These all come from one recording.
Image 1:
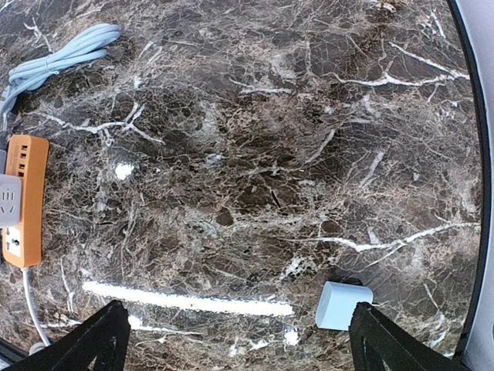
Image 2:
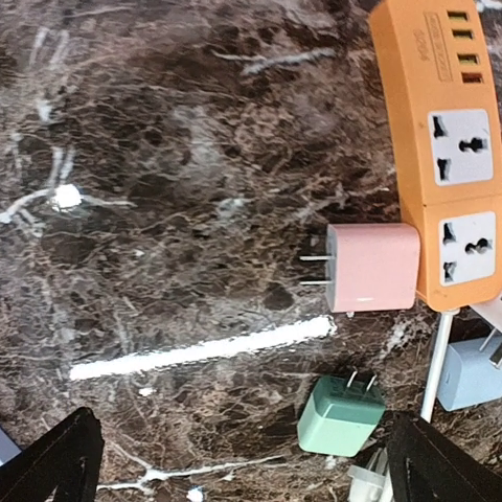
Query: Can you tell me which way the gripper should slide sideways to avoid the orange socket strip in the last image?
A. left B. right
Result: A
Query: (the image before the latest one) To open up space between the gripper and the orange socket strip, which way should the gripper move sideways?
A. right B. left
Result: A
